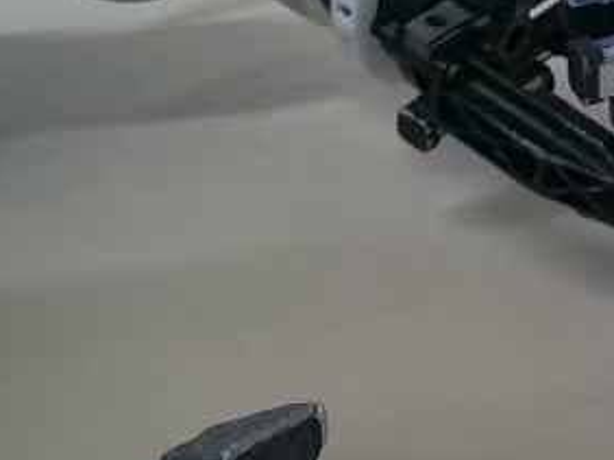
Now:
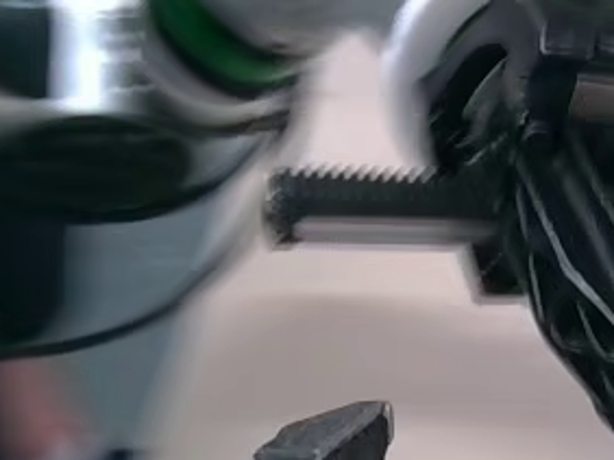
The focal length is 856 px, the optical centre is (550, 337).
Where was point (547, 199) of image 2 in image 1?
moved
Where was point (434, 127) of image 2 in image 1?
moved
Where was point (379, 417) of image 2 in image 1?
on the gripper
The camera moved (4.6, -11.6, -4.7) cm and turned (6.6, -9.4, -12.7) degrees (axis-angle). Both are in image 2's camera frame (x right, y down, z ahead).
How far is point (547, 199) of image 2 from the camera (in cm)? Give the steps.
Same point in image 1: it moved, so can't triangulate
Depth ≈ 13.5 cm
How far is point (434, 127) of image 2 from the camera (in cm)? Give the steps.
Same point in image 1: it moved, so can't triangulate
Depth ≈ 16.5 cm
